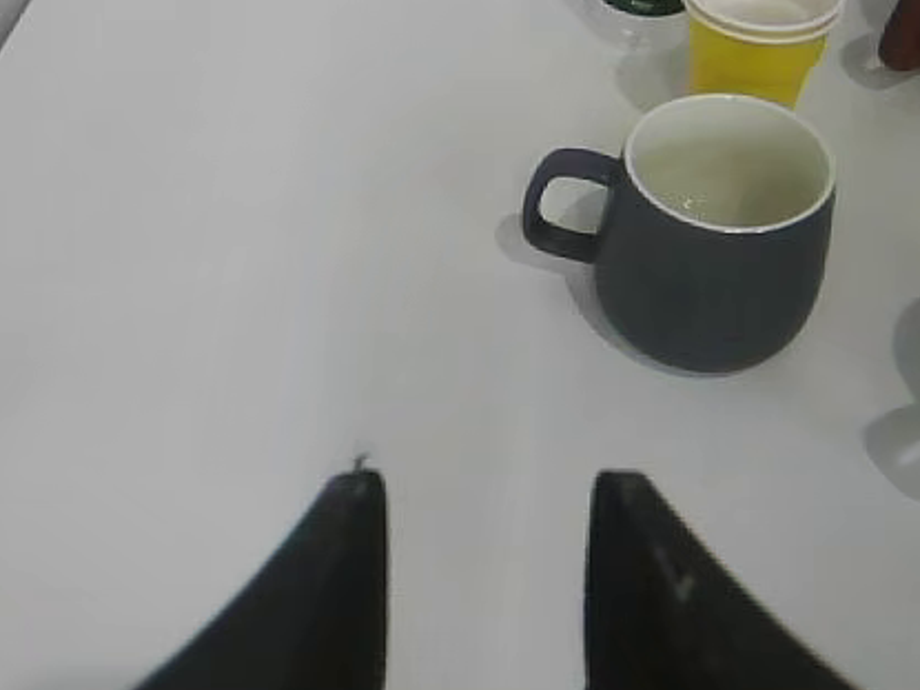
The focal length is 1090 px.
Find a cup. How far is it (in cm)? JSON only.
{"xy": [708, 251], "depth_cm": 39.8}
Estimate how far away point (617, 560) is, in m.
0.098
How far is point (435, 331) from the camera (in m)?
0.450
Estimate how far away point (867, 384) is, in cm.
43.2
